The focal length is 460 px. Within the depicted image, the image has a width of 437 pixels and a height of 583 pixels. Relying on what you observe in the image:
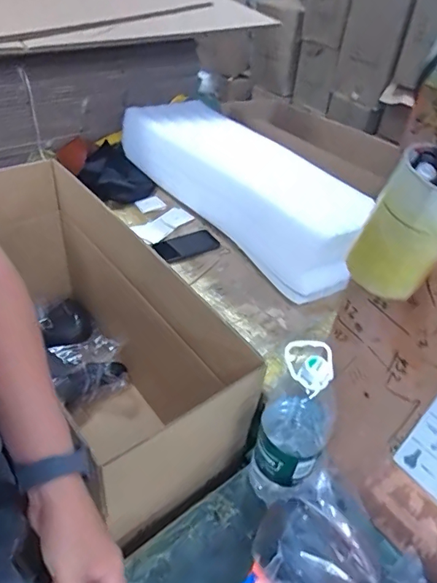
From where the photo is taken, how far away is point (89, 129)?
1.364 metres

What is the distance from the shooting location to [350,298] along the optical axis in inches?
24.41

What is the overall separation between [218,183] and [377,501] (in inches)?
29.52

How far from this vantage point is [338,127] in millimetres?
1508

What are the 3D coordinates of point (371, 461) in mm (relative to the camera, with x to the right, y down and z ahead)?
(234, 262, 700)

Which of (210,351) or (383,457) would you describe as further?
(210,351)

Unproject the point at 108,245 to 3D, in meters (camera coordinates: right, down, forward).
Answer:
(-0.261, -0.110, 1.079)

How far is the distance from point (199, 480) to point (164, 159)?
802 millimetres

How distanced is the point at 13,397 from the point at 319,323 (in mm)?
645

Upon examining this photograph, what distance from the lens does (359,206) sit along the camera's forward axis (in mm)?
1111

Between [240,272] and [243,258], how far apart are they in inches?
2.07

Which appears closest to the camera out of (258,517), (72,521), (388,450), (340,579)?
(72,521)

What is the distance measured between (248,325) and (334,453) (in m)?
0.318

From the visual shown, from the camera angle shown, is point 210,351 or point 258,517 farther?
point 210,351

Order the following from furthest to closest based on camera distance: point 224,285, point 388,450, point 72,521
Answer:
1. point 224,285
2. point 388,450
3. point 72,521

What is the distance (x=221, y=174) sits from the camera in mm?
1099

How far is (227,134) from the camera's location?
134.6 centimetres

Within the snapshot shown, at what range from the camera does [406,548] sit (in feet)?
2.274

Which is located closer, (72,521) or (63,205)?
(72,521)

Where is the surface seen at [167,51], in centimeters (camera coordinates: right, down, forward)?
(-16.1, -76.3, 144.6)

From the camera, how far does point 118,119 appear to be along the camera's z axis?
1396 millimetres

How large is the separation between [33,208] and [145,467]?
0.783m

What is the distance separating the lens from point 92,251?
1176 millimetres
